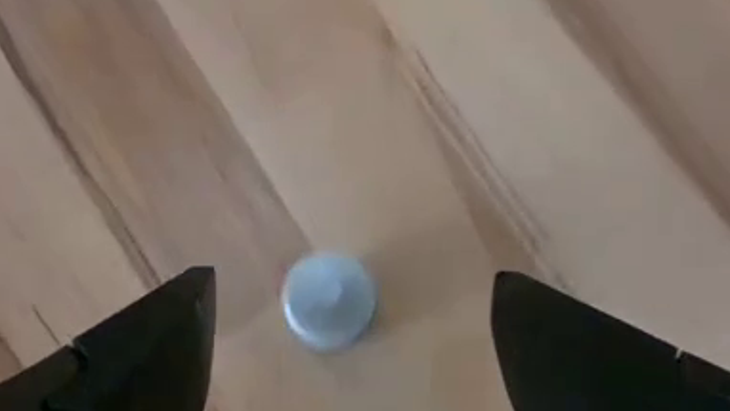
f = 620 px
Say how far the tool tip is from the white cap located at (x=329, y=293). Roughly 0.7 centimetres
